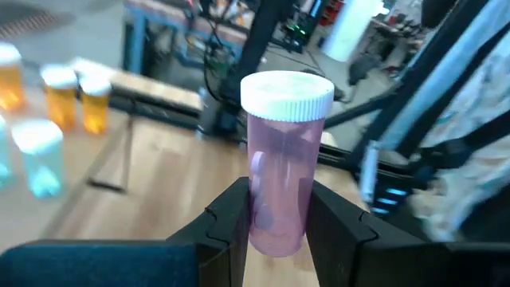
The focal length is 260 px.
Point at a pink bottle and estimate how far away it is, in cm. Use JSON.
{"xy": [285, 96], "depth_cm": 7.1}
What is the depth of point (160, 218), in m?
0.403
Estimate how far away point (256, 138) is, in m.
0.081
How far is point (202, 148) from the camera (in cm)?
57.1
